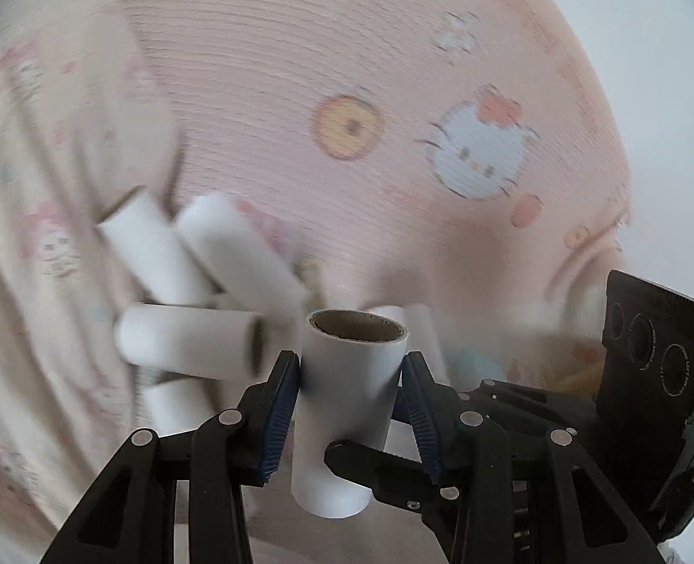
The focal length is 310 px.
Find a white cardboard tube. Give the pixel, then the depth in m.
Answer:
(347, 413), 0.103 m

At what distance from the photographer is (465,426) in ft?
0.226

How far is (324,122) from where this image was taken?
242 mm

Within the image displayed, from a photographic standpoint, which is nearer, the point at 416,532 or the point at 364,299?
the point at 416,532

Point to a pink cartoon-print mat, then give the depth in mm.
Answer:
(342, 62), 206 mm

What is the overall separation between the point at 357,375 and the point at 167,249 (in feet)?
0.472

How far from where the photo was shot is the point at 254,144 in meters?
0.236

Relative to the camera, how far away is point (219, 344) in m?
0.155

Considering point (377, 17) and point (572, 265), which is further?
point (572, 265)

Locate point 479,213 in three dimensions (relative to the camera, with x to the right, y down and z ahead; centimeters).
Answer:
(18.4, -9.5, 39.4)

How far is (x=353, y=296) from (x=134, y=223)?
0.749 feet

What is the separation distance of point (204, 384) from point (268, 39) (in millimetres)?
255

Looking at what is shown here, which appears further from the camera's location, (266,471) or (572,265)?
(572,265)

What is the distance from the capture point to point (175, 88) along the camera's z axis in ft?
0.590

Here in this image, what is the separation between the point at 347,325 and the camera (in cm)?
12.9

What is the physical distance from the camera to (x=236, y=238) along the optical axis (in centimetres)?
18.7

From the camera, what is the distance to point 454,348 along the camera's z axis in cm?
37.7

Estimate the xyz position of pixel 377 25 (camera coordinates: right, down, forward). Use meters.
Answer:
(0.023, -0.211, 0.188)

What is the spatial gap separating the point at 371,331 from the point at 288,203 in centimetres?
18.7
